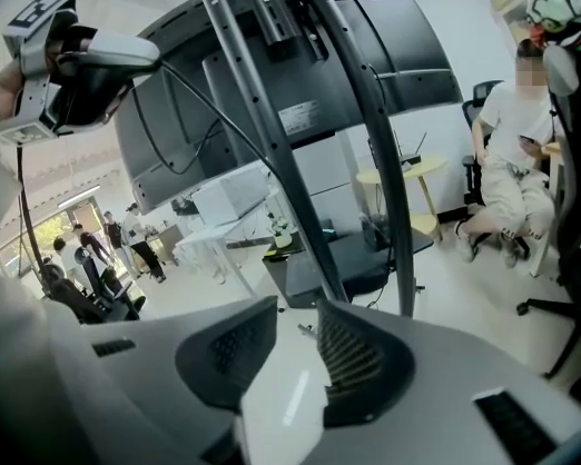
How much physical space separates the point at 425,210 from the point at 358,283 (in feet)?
2.973

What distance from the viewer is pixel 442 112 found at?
812 millimetres

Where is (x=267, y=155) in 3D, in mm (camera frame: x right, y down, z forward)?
(-43, -141, 288)

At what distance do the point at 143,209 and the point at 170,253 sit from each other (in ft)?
11.045

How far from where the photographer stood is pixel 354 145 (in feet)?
3.953

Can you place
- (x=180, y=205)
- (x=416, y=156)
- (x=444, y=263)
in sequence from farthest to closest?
(x=180, y=205)
(x=444, y=263)
(x=416, y=156)

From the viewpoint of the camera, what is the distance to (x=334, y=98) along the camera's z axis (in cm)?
30.9

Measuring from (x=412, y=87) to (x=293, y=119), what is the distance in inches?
13.91

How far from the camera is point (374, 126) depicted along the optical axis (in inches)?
10.44

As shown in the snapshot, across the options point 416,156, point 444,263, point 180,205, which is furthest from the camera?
point 180,205

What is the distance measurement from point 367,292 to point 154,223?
417.5 cm

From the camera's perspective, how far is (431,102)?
299mm

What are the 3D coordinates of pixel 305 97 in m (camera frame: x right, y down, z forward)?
(0.032, -0.308, 0.312)

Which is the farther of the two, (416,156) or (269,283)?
(269,283)

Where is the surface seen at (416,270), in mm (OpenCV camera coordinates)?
(898, 299, 1033)

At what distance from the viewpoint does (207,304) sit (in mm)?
1831

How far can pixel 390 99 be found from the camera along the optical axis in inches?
12.33

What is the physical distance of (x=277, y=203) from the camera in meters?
1.920

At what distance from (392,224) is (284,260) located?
742mm

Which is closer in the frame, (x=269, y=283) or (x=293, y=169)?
(x=293, y=169)

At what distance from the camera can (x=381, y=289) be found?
1.066 m

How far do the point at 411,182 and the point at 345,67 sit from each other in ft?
4.264

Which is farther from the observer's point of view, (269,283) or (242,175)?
(269,283)
